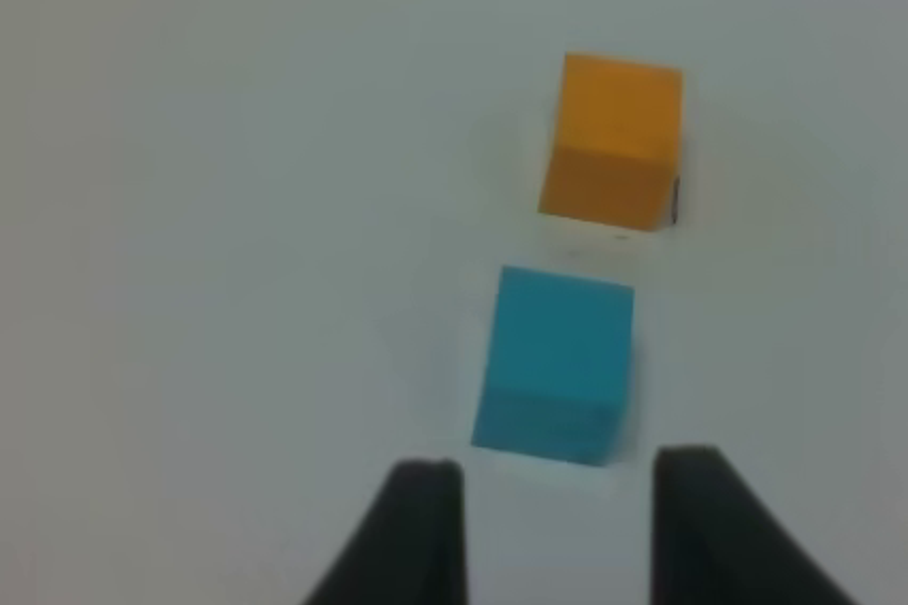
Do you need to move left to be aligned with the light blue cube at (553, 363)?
No
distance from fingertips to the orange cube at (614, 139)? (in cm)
Approximately 29.5cm
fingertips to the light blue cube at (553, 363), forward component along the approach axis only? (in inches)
Approximately 8.5in
